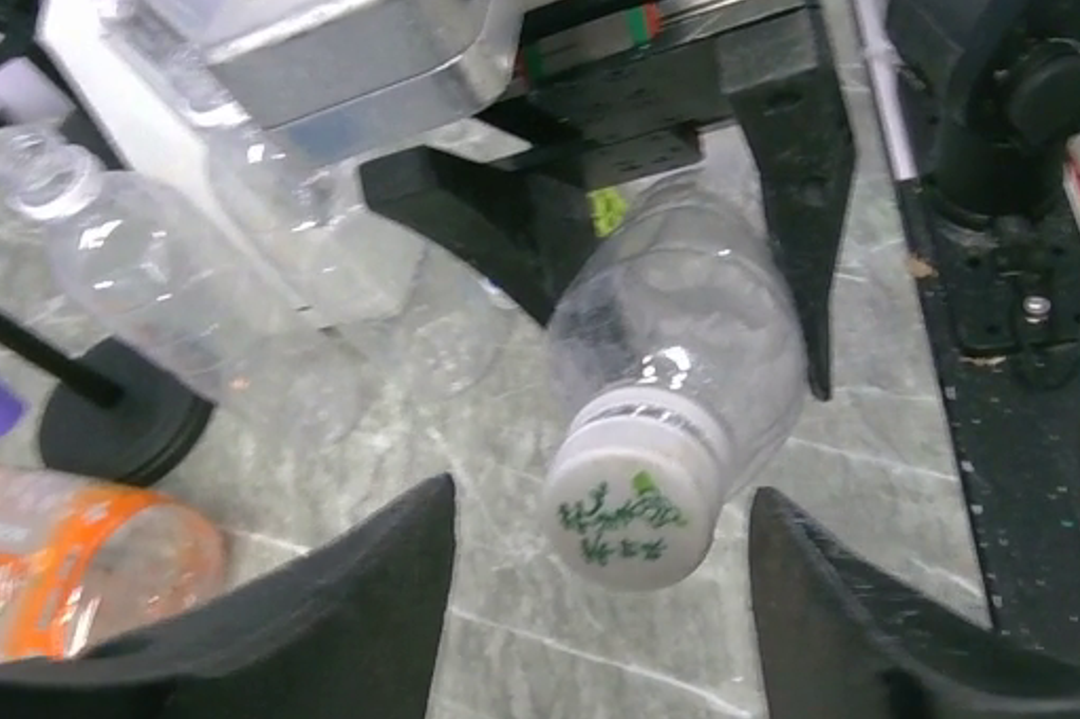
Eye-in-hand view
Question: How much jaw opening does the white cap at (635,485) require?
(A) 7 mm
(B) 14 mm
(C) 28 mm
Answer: (C)

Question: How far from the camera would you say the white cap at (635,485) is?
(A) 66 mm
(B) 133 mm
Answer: (B)

